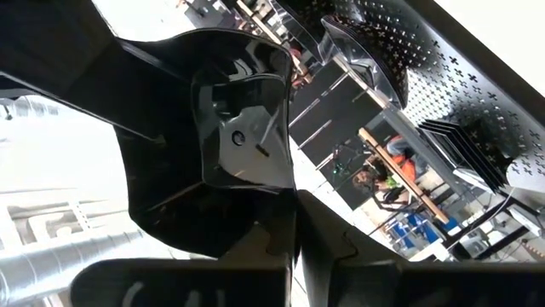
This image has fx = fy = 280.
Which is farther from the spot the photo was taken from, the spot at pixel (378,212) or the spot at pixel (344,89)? spot at pixel (344,89)
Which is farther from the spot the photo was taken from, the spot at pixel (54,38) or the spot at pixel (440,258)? spot at pixel (440,258)
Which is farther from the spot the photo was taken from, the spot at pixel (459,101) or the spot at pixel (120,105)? spot at pixel (459,101)
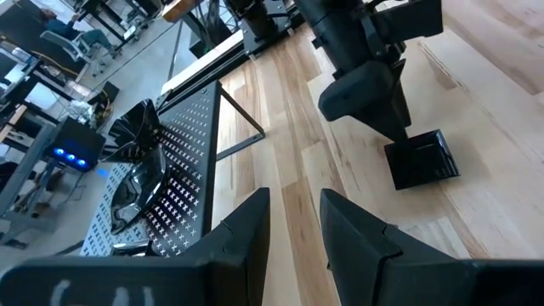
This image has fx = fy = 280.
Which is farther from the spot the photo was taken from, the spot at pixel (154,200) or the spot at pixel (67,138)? spot at pixel (67,138)
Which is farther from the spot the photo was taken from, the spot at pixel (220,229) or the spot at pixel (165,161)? spot at pixel (165,161)
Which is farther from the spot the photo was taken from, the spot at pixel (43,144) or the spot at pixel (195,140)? spot at pixel (43,144)
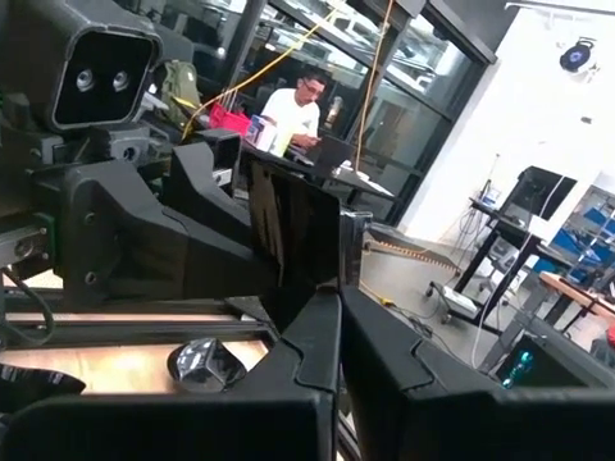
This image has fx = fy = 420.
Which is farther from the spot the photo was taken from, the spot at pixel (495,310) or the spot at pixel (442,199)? spot at pixel (442,199)
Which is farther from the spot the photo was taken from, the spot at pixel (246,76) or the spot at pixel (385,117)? spot at pixel (385,117)
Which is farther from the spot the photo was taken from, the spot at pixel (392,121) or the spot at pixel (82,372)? spot at pixel (392,121)
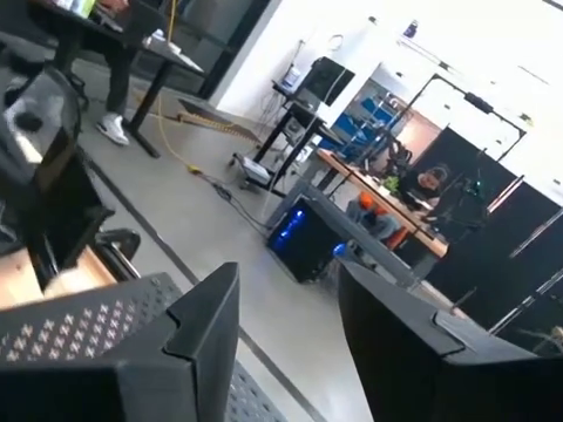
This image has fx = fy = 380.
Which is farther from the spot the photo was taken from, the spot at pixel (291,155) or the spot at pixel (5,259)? spot at pixel (291,155)
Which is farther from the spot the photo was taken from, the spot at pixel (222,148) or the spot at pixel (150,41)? spot at pixel (222,148)
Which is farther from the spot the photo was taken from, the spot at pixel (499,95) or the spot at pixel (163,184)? spot at pixel (499,95)
